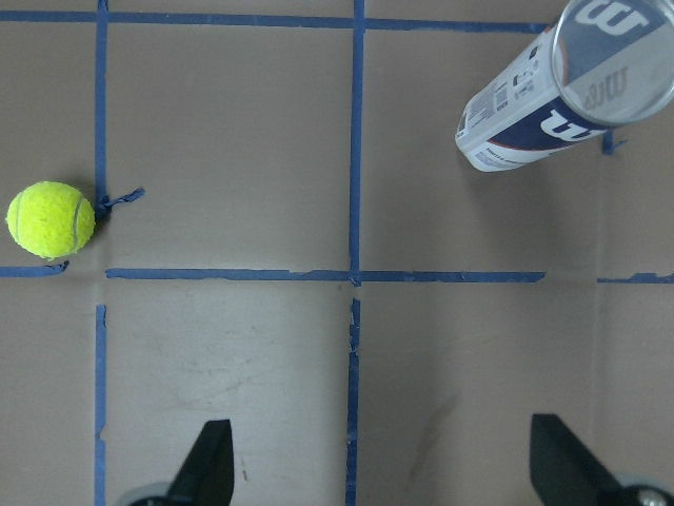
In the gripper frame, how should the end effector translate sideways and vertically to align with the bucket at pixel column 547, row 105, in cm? Shift 11.3 centimeters to the right and 13.3 centimeters up.
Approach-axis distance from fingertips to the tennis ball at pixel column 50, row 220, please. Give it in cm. Roughly 24.9 centimeters.
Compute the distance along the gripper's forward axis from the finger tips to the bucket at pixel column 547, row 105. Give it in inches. It's 5.9 inches.
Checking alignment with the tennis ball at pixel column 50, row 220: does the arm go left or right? It's left for the tennis ball at pixel column 50, row 220.
